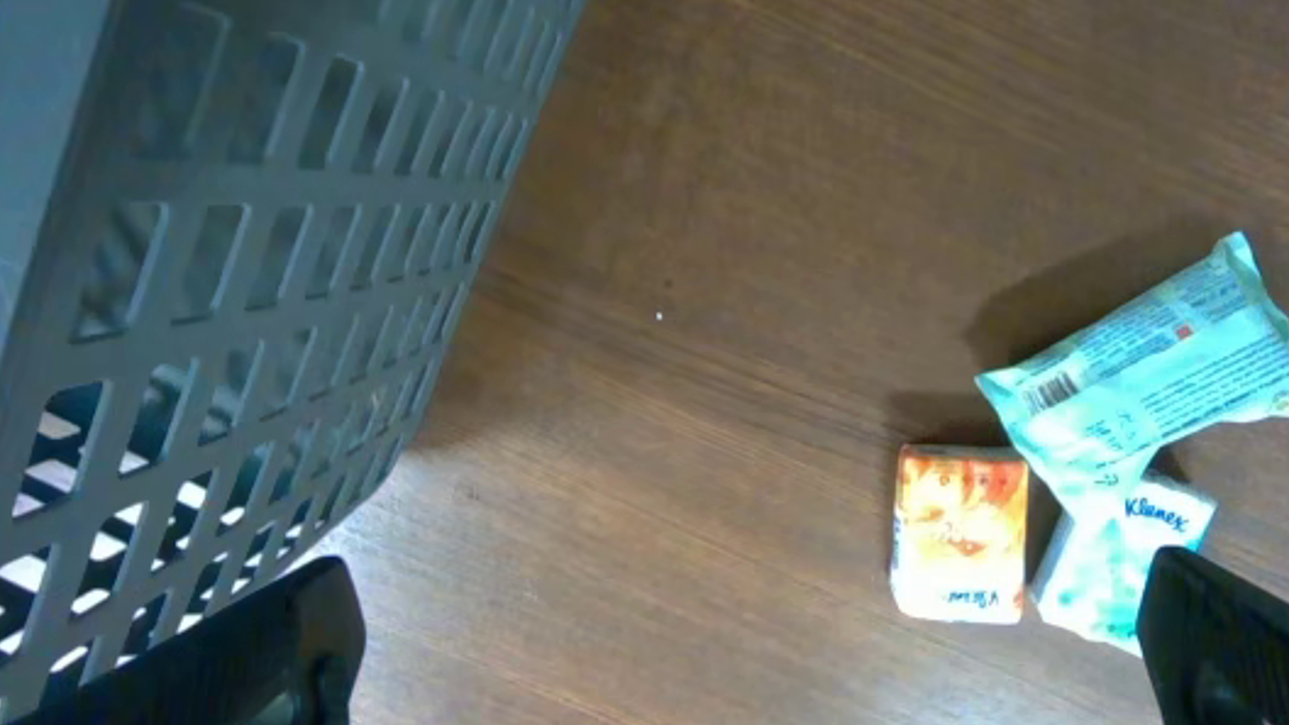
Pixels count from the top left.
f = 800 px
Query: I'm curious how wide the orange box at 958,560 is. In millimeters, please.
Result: approximately 56 mm
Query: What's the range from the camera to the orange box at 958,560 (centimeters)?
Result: approximately 34.7 cm
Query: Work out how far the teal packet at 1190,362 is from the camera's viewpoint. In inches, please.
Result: approximately 12.6 in
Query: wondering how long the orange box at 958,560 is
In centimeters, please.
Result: approximately 7.8 cm
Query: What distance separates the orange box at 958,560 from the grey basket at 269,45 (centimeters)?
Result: approximately 31.0 cm
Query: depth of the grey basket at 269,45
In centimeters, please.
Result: approximately 16.1 cm
